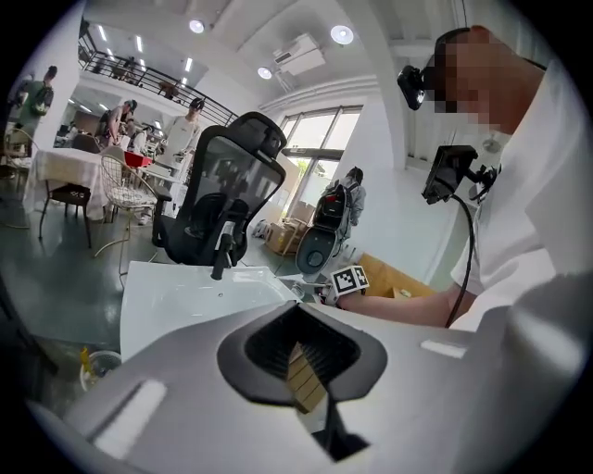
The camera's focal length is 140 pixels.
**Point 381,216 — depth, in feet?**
About 7.4 feet from the camera.

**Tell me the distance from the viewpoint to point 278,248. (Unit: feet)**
It's about 8.6 feet away.

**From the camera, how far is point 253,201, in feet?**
Point 253,201 sits about 2.6 feet away.

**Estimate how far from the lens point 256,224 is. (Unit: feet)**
About 10.4 feet from the camera.

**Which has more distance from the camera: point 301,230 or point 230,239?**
It would be point 301,230.

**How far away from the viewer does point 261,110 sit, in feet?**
Roughly 16.4 feet from the viewpoint.

